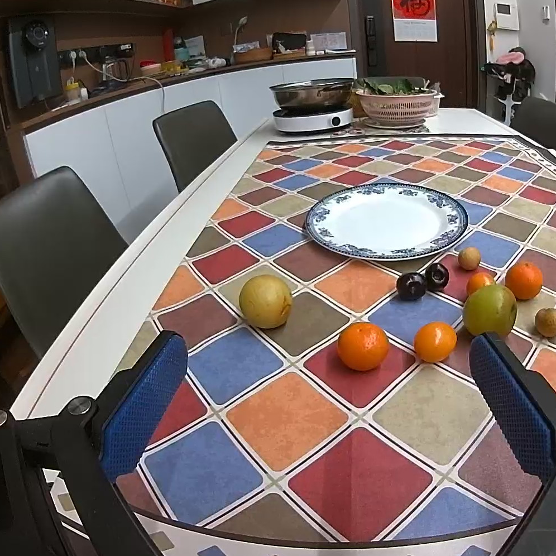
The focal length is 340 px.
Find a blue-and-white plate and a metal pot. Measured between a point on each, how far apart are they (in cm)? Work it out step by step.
Blue-and-white plate: pixel (383, 221), depth ≈ 46.4 cm
Metal pot: pixel (305, 97), depth ≈ 93.0 cm
Difference across the image ≈ 40.3 cm
Depth difference = 93.0 - 46.4 = 46.6 cm
Total distance = √(difference across the image² + depth difference²) = √(40.3² + 46.6²) = 61.6 cm
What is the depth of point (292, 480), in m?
0.18
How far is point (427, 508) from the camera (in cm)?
15.2
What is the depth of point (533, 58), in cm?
181.5
